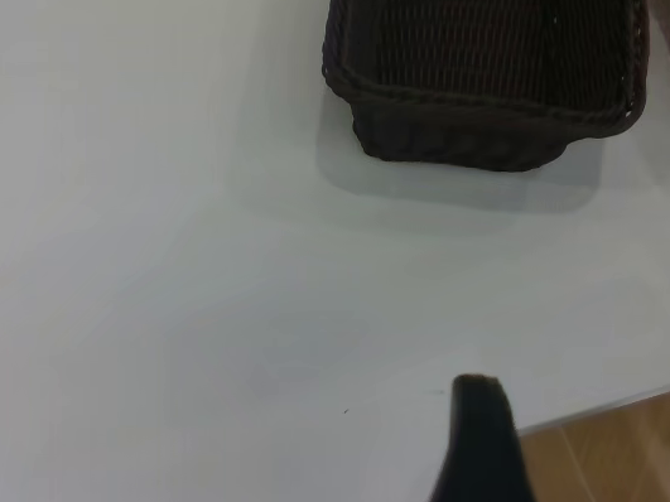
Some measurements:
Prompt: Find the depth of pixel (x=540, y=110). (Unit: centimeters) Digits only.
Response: 45.0

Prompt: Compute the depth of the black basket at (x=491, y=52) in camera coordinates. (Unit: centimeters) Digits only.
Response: 58.5

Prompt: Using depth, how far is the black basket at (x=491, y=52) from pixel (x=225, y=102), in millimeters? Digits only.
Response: 206

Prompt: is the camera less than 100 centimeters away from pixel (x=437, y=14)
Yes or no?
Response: Yes.

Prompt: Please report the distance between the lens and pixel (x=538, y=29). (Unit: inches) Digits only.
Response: 23.4

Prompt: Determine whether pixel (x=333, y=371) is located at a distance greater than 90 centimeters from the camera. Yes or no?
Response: No.

